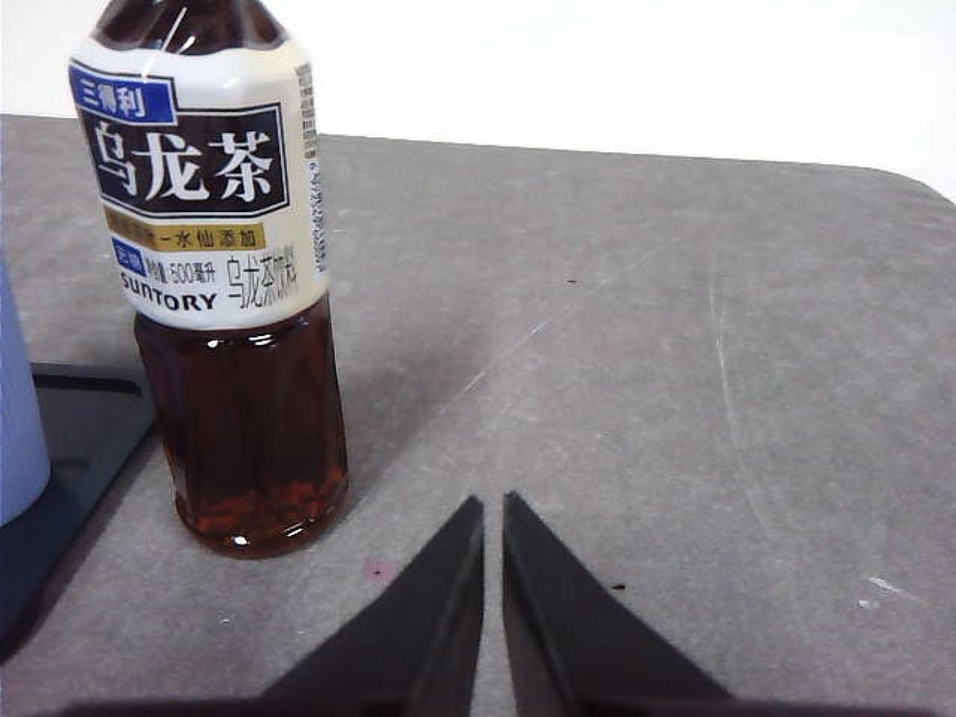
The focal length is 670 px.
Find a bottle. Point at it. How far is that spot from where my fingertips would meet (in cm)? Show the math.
Where the fingertips would meet: at (495, 517), depth ≈ 12.3 cm
Bottle: at (190, 88), depth ≈ 16.2 cm
Forward = object depth - fingertip depth = 16.2 - 12.3 = 3.9 cm
Right of the fingertips ≈ -7.3 cm
Down from the fingertips ≈ -9.3 cm
Distance = sqrt(forward^2 + right^2 + down^2) = sqrt(3.9^2 + (-7.3)^2 + (-9.3)^2) = 12.4 cm
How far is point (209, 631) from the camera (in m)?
0.23
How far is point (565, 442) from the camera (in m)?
0.32
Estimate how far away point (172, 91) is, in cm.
16.1
